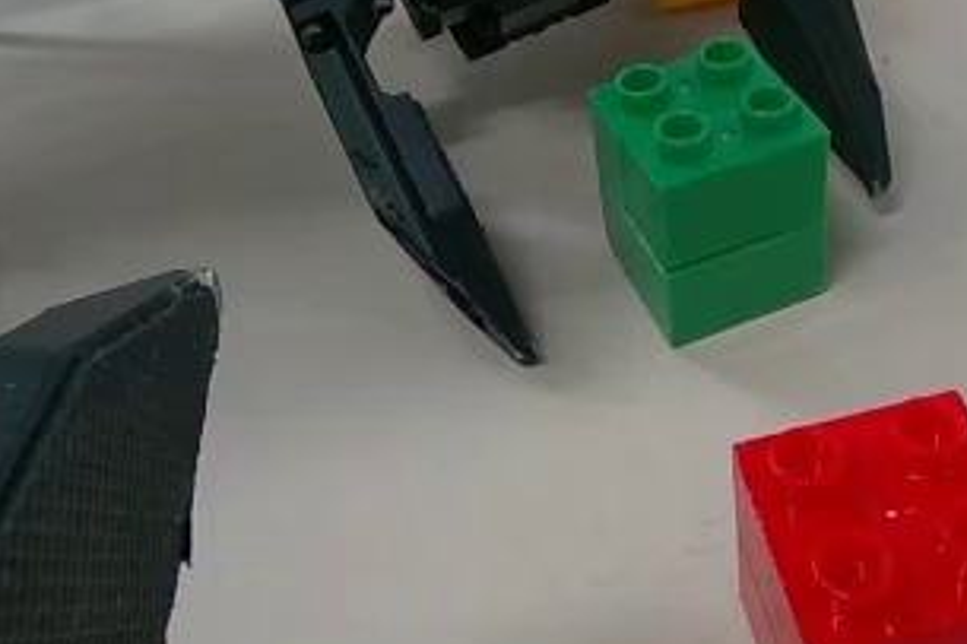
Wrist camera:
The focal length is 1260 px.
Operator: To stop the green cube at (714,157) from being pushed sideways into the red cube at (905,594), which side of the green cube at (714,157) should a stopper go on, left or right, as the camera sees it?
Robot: Right
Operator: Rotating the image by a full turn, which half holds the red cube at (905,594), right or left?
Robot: Right
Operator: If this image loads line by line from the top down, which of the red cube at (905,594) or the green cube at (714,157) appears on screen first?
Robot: The green cube
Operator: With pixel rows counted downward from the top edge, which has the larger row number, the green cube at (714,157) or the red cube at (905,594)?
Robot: The red cube
